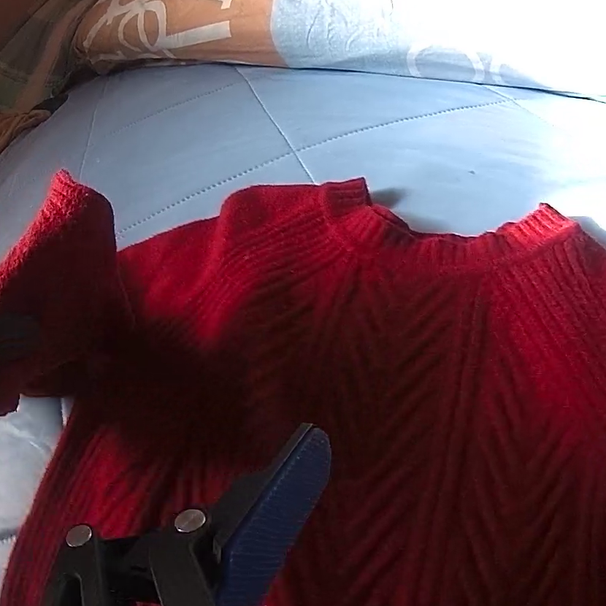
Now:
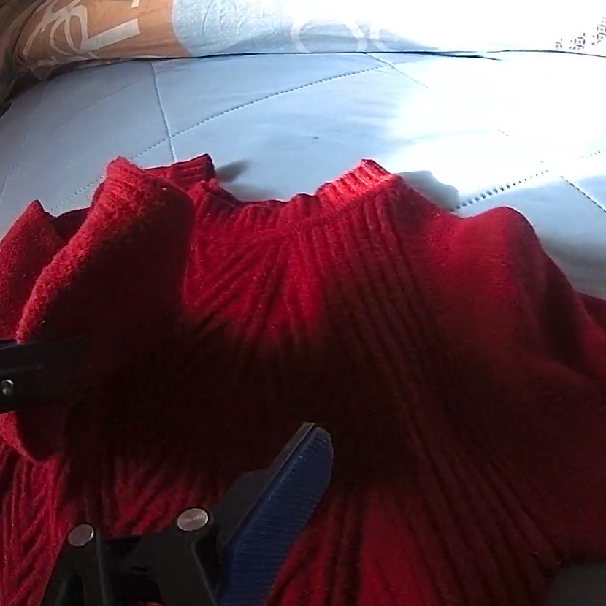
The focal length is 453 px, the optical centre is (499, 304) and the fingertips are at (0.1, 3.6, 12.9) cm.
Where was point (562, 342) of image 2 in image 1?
out of view
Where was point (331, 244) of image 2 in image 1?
[532, 284]
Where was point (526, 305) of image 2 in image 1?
out of view
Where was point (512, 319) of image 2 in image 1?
out of view
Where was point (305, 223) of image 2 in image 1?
[502, 262]
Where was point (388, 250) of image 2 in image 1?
[586, 294]
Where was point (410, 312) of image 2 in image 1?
out of view
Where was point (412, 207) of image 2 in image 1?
[594, 253]
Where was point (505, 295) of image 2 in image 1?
out of view
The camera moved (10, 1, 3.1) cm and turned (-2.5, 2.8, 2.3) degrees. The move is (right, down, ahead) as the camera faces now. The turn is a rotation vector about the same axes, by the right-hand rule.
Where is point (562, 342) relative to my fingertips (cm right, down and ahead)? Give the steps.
Same point in image 1: out of view, so can't triangulate
Depth by eye ≈ 21.9 cm
Right of the camera = (x - centre x) × depth / focal length = (562 - 499) × 21.9 / 453 = 3.0 cm
Down from the camera = (y - centre y) × depth / focal length = (342 - 304) × 21.9 / 453 = 1.8 cm
From the fingertips = (right, down, depth) - fingertips = (3.0, 1.8, 21.9) - (0.1, 3.6, 12.9) = (2.9, -1.8, 9.0) cm
Between the fingers? no
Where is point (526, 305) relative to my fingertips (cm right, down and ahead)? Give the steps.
Same point in image 1: out of view, so can't triangulate
Depth by eye ≈ 20.9 cm
Right of the camera = (x - centre x) × depth / focal length = (526 - 499) × 20.9 / 453 = 1.2 cm
Down from the camera = (y - centre y) × depth / focal length = (305 - 304) × 20.9 / 453 = 0.0 cm
From the fingertips = (right, down, depth) - fingertips = (1.2, 0.0, 20.9) - (0.1, 3.6, 12.9) = (1.1, -3.6, 8.0) cm
Between the fingers? no
